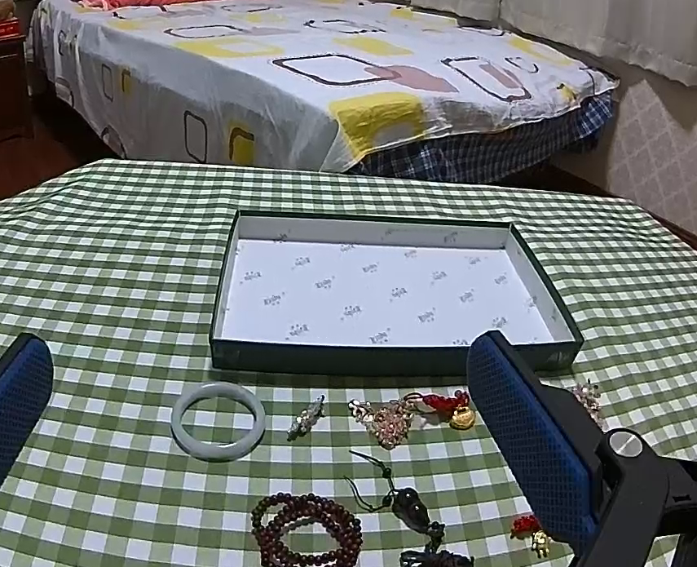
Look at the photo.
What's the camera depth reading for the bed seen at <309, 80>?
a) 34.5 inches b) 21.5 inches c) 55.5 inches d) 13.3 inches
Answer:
a)
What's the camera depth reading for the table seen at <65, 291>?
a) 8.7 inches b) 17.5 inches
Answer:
b)
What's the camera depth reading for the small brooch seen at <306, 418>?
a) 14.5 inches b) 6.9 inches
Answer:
a)
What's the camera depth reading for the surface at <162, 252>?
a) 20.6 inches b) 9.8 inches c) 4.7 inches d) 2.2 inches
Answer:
a)
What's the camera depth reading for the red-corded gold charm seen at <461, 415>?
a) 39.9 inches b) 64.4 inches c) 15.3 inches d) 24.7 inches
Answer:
c)
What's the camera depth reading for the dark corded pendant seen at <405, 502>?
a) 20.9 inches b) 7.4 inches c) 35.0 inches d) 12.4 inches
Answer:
d)
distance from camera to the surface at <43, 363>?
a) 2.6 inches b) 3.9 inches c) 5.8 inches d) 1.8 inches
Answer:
b)
